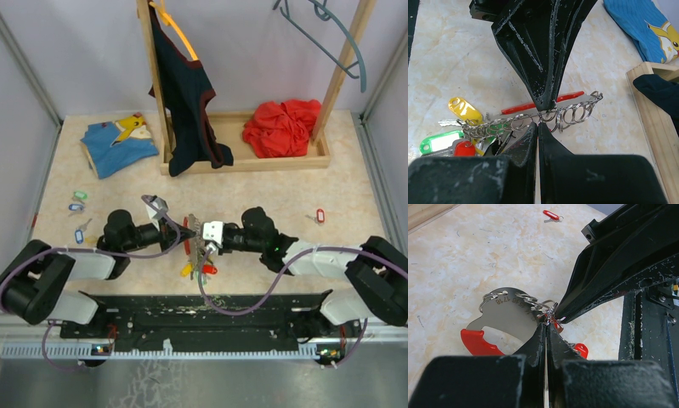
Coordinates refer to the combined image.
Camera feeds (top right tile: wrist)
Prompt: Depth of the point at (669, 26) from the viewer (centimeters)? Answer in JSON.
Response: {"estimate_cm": 49.6}

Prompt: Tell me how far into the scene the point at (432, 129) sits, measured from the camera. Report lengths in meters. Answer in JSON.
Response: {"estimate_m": 0.199}

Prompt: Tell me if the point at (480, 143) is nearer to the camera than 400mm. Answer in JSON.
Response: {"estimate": true}

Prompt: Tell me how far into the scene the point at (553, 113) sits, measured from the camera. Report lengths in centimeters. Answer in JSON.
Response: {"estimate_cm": 15.7}

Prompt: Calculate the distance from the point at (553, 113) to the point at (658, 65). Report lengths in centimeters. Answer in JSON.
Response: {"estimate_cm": 32.4}

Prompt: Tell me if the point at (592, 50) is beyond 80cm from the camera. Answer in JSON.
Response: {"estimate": false}

